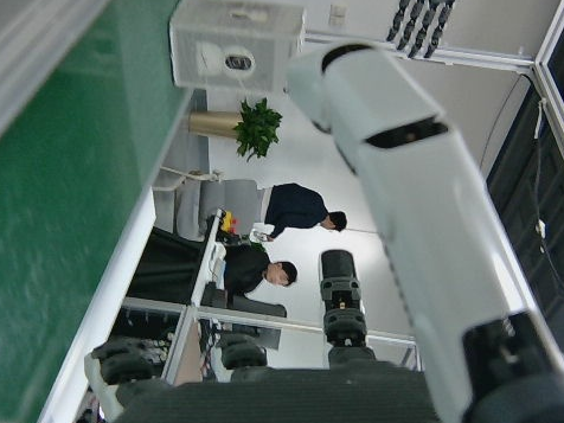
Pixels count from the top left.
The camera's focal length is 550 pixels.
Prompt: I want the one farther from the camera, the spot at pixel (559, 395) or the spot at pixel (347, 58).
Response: The spot at pixel (347, 58).

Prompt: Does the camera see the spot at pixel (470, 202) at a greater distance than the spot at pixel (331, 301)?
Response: No.

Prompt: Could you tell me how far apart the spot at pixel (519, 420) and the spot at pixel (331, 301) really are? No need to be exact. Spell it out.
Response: Sixteen centimetres.

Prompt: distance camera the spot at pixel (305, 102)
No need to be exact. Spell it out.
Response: Thirteen centimetres.

